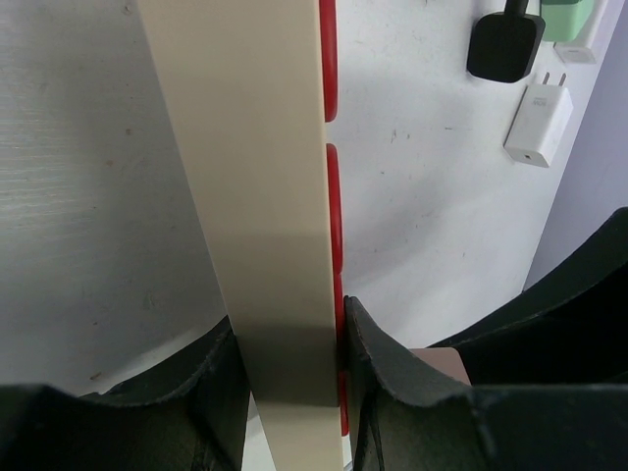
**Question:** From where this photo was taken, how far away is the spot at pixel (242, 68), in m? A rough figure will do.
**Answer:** 0.07 m

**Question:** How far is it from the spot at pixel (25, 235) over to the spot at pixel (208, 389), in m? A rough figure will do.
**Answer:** 0.07 m

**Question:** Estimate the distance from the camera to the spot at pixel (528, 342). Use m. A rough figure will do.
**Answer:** 0.15 m

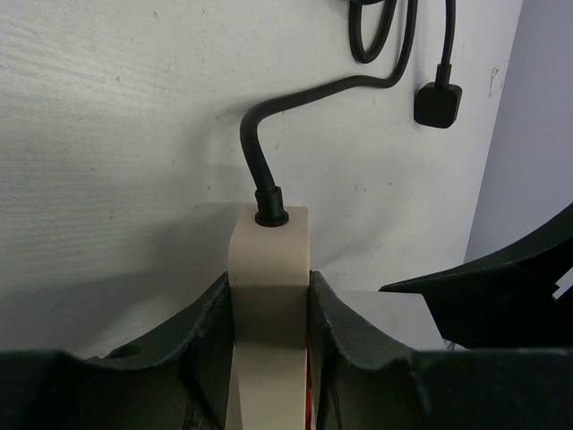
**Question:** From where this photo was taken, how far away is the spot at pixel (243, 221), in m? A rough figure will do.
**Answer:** 0.13 m

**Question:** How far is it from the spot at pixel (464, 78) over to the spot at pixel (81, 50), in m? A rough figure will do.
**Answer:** 0.42 m

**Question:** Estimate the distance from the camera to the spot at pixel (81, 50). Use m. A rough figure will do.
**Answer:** 0.11 m

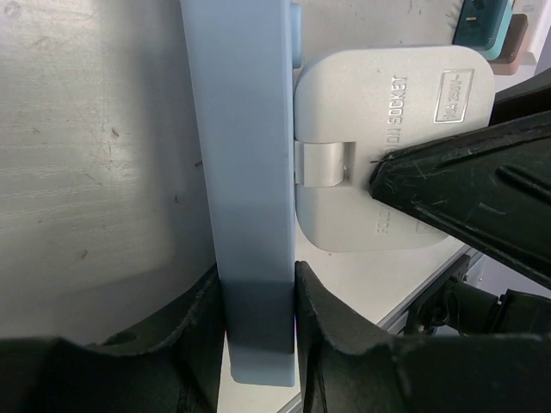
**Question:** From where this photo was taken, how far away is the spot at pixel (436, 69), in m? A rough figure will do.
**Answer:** 0.10 m

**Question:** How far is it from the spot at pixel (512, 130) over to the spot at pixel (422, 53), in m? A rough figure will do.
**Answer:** 0.03 m

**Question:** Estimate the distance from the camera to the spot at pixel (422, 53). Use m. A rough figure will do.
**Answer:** 0.09 m

